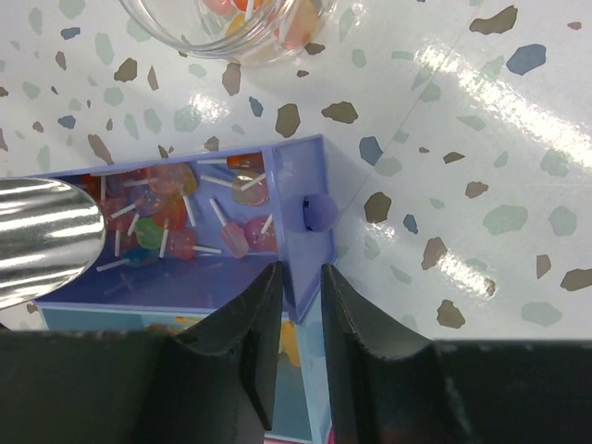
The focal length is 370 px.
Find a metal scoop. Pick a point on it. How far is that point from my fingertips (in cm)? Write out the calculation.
Where the fingertips would meet: pixel (299, 271), depth ≈ 14.9 cm
Metal scoop: pixel (52, 224), depth ≈ 17.0 cm
Ahead = object depth - fingertip depth = 17.0 - 14.9 = 2.1 cm
Right of the fingertips ≈ -11.7 cm
Down from the fingertips ≈ -1.9 cm
Distance = √(ahead² + right² + down²) = √(2.1² + (-11.7)² + (-1.9)²) = 12.0 cm
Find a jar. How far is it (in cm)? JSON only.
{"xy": [243, 31], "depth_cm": 13.7}
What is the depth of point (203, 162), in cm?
22.0
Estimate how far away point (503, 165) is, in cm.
18.1
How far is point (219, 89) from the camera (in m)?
0.213
